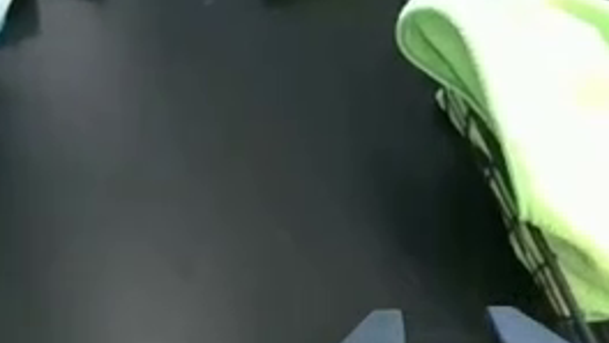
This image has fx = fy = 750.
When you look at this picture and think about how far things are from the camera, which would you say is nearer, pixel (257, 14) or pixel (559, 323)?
pixel (559, 323)
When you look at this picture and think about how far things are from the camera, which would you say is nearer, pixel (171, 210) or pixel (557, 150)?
pixel (557, 150)
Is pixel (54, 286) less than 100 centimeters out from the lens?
Yes.
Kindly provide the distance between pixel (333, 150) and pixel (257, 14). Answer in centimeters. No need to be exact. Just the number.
11
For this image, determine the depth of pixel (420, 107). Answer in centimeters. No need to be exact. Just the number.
48
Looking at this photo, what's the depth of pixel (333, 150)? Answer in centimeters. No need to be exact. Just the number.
47
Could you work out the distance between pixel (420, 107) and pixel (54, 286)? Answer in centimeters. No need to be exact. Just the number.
25
